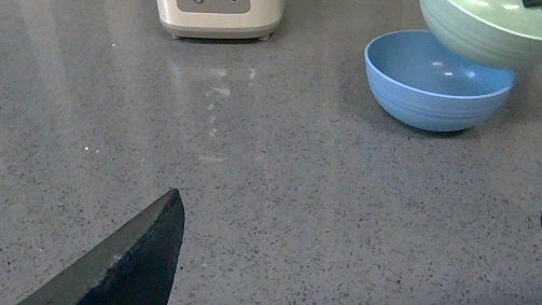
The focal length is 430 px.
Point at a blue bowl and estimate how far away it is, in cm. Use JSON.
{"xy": [420, 75], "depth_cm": 44.4}
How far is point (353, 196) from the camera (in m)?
0.31
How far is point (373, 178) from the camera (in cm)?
33.0
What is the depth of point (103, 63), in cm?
47.8
